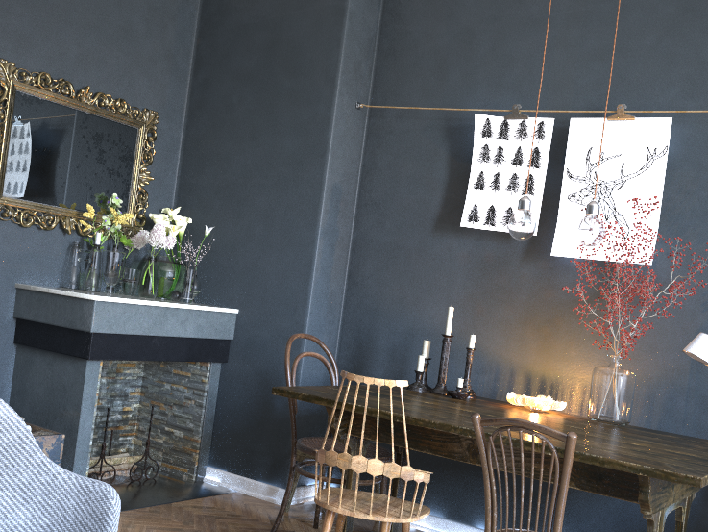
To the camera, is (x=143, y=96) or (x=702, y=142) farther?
(x=143, y=96)

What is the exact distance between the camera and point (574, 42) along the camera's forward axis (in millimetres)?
4125

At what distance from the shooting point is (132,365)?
4854 millimetres

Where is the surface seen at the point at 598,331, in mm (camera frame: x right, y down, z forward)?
(1040, 278, 3629)

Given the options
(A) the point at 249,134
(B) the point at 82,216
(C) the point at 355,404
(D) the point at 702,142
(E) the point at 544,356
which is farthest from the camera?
(A) the point at 249,134

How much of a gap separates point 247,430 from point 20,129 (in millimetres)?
1931

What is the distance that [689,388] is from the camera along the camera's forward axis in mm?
3664

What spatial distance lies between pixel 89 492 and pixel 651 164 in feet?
9.10

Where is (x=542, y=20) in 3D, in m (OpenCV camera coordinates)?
(0.92, -1.19, 4.23)

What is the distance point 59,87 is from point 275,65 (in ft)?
3.80

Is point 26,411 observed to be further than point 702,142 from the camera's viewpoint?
Yes

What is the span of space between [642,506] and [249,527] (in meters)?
1.88

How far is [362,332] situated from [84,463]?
1.58m

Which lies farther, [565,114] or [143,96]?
[143,96]

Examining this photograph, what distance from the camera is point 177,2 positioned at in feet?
16.4

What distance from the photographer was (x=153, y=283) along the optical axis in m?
4.56

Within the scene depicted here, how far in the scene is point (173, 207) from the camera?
200 inches

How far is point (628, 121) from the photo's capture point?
151 inches

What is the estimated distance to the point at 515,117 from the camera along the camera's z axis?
4139 mm

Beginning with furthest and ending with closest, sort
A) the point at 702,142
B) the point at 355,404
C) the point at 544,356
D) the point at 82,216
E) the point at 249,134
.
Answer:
the point at 249,134 → the point at 82,216 → the point at 544,356 → the point at 702,142 → the point at 355,404

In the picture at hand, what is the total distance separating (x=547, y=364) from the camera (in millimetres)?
4020

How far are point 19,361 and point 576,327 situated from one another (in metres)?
2.74

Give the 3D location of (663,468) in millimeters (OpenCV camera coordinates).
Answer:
(921, 601, 2531)
